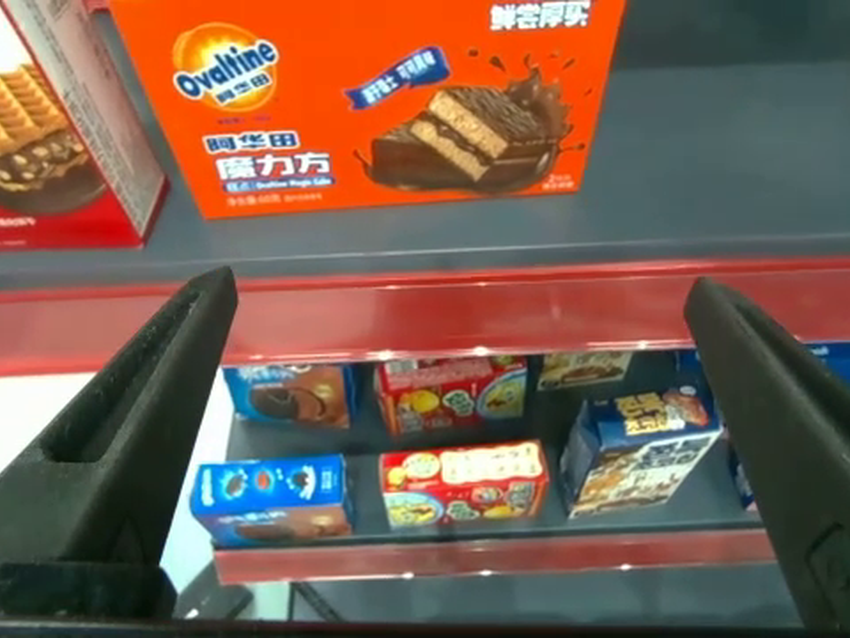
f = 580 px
Pushing the red shelf lip to the orange box seen at column 337, row 103 moves it, in depth from the camera, closer
In image terms, the vertical direction the orange box seen at column 337, row 103 must move to reach the red box seen at column 482, row 481 is down.
direction to move the red shelf lip to reach the orange box seen at column 337, row 103, left or right: left
The red shelf lip is the target; the vertical direction the orange box seen at column 337, row 103 needs to travel in the image is down.
With respect to the red box seen at column 482, row 481, the orange box seen at column 337, row 103 is positioned to the left in the frame.
toward the red box seen at column 482, row 481, the camera-relative depth direction for the orange box seen at column 337, row 103: farther
